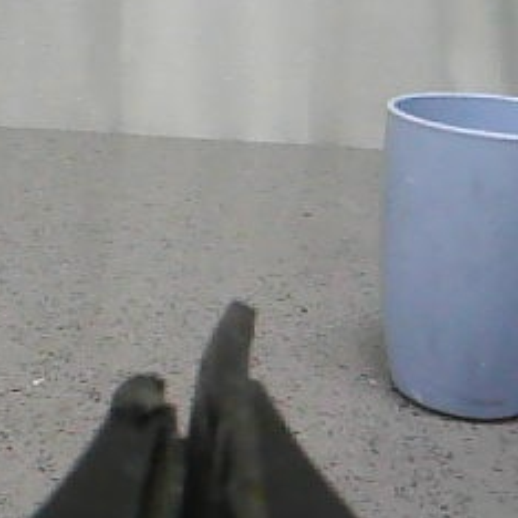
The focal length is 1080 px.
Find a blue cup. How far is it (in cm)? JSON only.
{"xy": [499, 180], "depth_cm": 34.7}
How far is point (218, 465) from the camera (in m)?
0.102
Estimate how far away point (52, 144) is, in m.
0.746
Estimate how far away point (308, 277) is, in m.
0.523
